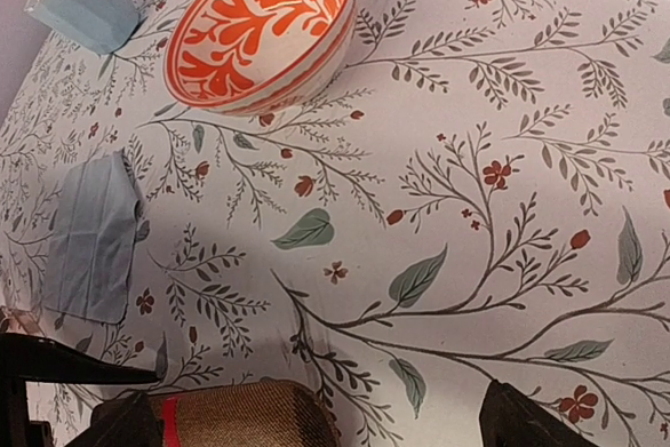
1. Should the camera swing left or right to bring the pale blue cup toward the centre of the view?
left
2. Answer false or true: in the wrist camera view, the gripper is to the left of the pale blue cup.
false
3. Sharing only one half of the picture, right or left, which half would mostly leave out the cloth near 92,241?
right
